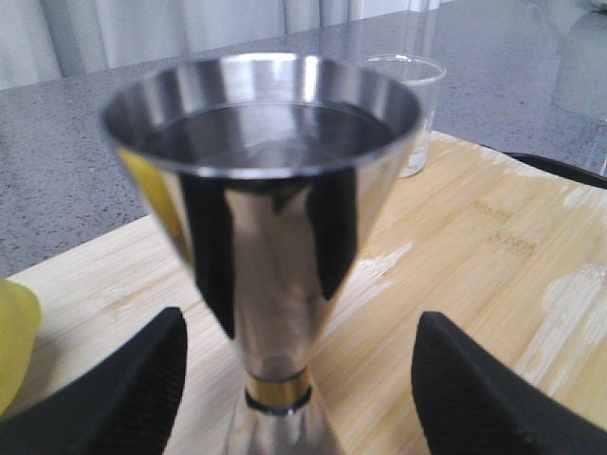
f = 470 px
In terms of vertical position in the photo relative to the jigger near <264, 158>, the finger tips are further down.
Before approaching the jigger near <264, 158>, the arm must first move 0.7 cm left and 5.1 cm up.
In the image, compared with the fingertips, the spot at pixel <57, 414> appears lower.
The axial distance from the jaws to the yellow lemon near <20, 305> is 2.8 cm.
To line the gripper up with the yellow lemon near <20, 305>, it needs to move 8.5 cm left.
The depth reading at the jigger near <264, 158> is 8.4 cm.
